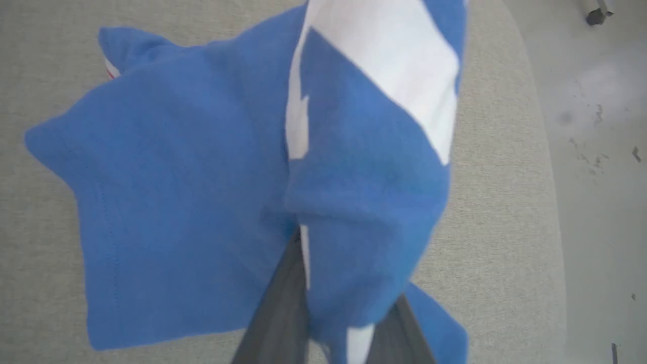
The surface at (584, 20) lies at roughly 0.855 metres from the camera.
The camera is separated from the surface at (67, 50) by 0.165 metres.
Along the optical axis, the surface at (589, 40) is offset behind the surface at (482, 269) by 0.618 metres.
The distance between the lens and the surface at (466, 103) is 0.242 metres.
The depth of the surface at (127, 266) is 0.129 metres.
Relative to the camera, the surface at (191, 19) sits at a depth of 0.191 metres.
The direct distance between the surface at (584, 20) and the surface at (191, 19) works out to 1.326 metres.
